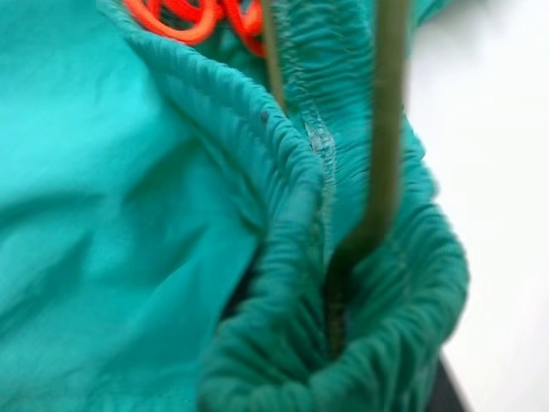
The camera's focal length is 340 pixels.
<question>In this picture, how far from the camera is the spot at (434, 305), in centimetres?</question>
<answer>6.6 centimetres.</answer>
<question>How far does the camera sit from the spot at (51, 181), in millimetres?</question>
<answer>114 millimetres.</answer>
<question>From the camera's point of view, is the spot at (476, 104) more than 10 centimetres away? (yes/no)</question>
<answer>Yes.</answer>
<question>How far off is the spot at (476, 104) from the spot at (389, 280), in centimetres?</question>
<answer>15.3 centimetres.</answer>
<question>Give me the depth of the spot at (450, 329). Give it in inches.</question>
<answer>2.6 inches.</answer>
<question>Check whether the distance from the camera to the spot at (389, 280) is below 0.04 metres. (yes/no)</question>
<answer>No.</answer>
